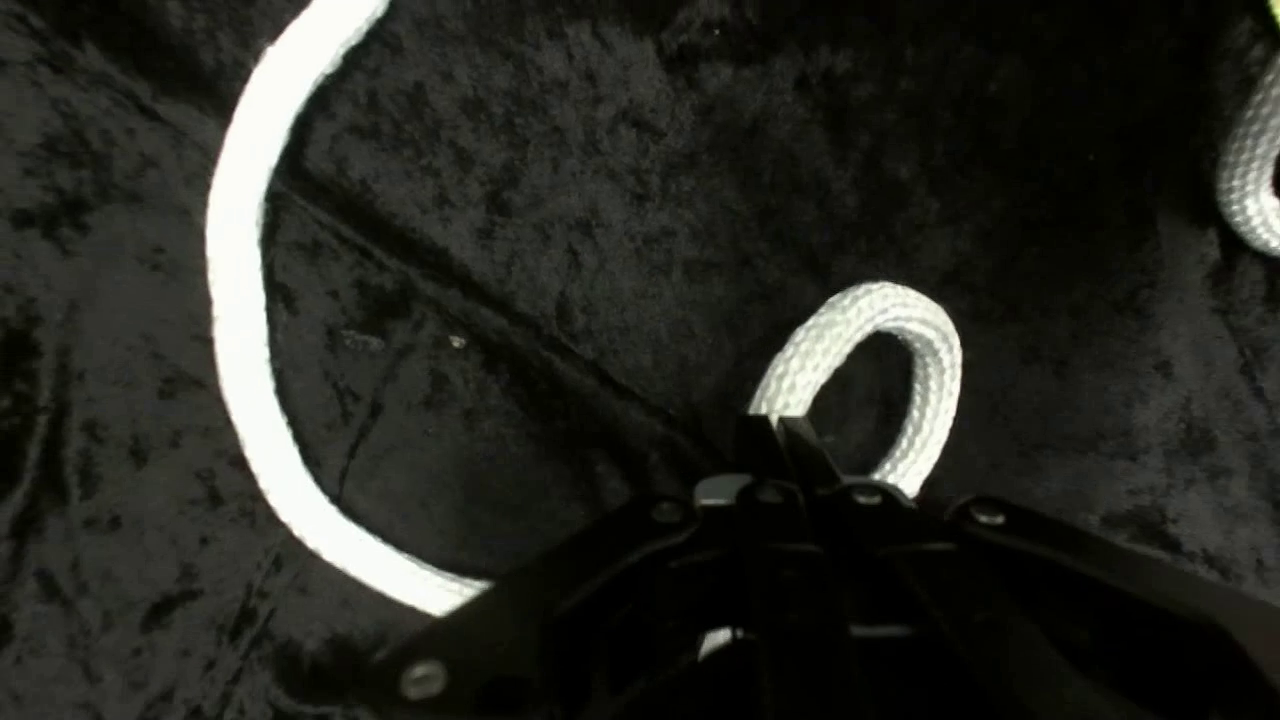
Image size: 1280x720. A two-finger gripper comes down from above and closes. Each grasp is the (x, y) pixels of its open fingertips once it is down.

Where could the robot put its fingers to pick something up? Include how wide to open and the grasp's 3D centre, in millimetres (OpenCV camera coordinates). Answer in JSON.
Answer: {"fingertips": [[338, 275], [383, 196]], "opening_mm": 27, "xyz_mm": [-84, -38, 218]}

